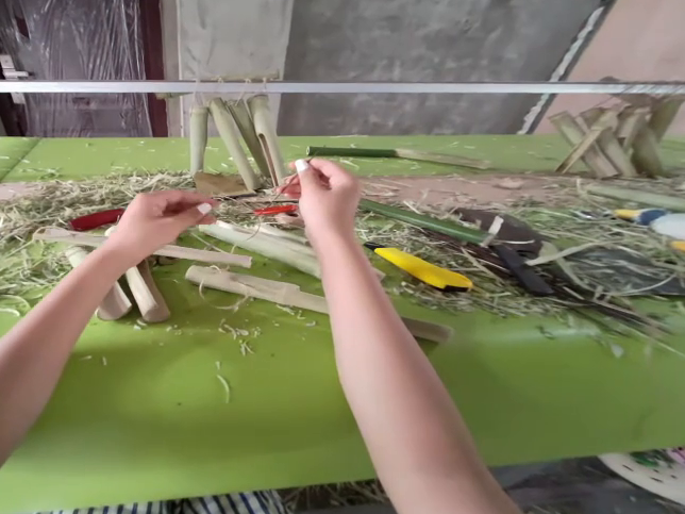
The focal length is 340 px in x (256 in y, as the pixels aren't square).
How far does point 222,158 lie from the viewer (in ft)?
2.93

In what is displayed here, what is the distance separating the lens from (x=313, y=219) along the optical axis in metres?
0.33

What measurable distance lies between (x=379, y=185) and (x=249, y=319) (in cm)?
63.2

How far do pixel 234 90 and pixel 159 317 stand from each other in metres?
0.59

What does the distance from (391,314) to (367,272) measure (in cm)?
4.7

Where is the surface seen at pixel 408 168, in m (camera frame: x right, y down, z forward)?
(0.173, -0.328, 1.045)

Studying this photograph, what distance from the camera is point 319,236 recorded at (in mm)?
335

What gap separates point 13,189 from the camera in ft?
1.68

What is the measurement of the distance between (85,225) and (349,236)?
40.4cm

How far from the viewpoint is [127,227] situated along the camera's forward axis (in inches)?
9.72

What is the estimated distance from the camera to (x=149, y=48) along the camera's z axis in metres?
1.44

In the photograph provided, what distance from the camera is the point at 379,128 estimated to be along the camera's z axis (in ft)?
8.81

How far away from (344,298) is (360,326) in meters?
0.03

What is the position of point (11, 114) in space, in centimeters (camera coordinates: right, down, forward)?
(-181.9, -107.8, 132.0)

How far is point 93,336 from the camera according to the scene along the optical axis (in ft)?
0.89

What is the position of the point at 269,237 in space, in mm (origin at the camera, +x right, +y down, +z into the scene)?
(-91, -33, 450)

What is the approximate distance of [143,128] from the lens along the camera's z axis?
169.2 cm

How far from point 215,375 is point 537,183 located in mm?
1008
